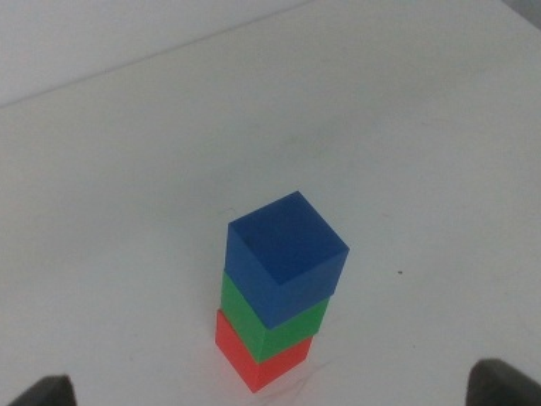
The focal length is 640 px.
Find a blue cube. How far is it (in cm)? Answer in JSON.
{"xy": [288, 252], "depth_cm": 35.2}
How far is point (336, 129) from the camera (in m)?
0.67
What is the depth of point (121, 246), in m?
0.56
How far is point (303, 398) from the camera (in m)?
0.48
